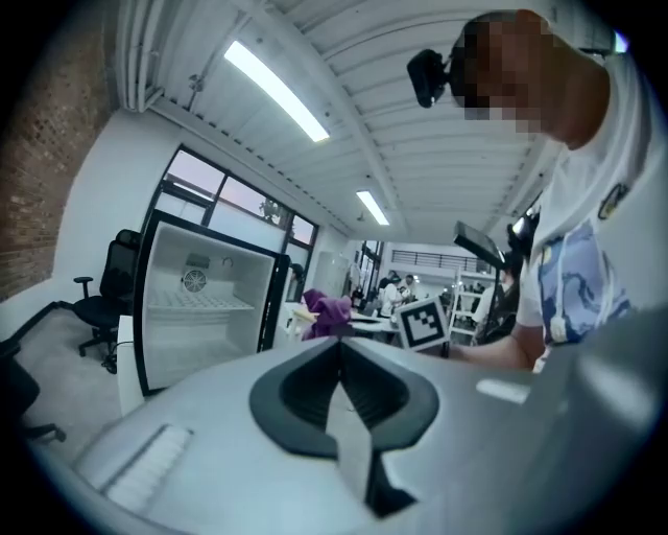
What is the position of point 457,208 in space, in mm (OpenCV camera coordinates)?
(2150, -940, 2259)

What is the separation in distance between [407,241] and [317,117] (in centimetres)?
329.6

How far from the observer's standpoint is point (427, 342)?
0.609 ft

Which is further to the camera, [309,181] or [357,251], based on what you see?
[357,251]

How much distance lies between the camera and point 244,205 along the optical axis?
247.7 cm

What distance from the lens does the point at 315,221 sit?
3.83 m

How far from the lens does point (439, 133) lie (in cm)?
113.3

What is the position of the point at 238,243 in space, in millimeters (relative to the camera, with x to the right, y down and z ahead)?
(-244, -47, 365)

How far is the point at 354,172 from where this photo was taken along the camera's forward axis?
7.131 ft

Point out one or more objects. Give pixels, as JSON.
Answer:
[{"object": "fridge", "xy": [204, 312]}]

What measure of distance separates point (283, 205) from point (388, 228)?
8.218 feet

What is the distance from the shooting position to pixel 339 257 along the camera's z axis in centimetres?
379.7

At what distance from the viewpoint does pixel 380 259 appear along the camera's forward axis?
4.22m

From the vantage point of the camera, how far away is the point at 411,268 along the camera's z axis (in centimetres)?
380.6

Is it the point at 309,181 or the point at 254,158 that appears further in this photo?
the point at 309,181

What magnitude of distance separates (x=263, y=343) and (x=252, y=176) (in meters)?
2.73

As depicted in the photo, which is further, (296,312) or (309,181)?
(309,181)

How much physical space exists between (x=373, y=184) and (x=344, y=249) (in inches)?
93.99
